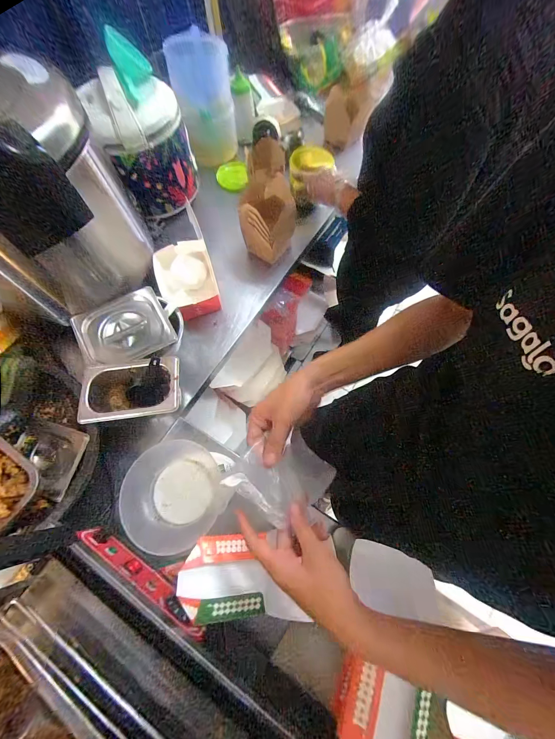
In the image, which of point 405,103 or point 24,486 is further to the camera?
point 405,103

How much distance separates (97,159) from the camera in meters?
0.506

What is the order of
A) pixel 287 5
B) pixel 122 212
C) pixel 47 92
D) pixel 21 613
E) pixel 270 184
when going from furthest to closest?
pixel 287 5 > pixel 270 184 > pixel 122 212 > pixel 47 92 > pixel 21 613

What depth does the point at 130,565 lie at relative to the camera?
42.5cm

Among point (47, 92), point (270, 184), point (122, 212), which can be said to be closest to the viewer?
point (47, 92)

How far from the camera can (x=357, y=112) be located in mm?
822

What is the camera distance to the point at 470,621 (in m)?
0.445

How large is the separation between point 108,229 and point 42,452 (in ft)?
1.475

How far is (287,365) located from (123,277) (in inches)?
37.45

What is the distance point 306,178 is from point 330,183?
6.3 cm

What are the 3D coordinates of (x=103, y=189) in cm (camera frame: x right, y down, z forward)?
(-33.2, -34.5, 53.9)

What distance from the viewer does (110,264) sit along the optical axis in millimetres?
605

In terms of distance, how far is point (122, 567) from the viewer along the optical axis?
1.355ft

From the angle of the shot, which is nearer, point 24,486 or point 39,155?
point 39,155

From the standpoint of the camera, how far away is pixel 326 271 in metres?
1.305

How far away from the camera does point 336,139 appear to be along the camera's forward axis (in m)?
0.874

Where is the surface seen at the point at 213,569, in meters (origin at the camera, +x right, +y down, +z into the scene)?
(-0.096, 0.299, 0.421)

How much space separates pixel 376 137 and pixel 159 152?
46.0 cm

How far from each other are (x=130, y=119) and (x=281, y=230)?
1.254 feet

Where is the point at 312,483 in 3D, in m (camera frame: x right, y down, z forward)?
(0.049, 0.159, 0.394)

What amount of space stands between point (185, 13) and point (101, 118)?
25.2 cm

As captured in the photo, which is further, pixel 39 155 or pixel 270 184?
pixel 270 184

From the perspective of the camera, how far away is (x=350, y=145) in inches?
35.77
